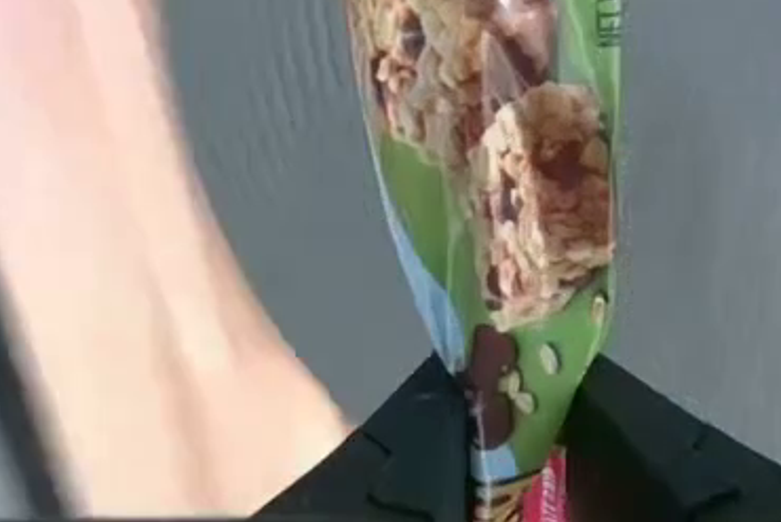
Question: Is the granola bar @ (541, 155) small enough across to fit a 3 cm opening?
A. Yes B. No
Answer: A

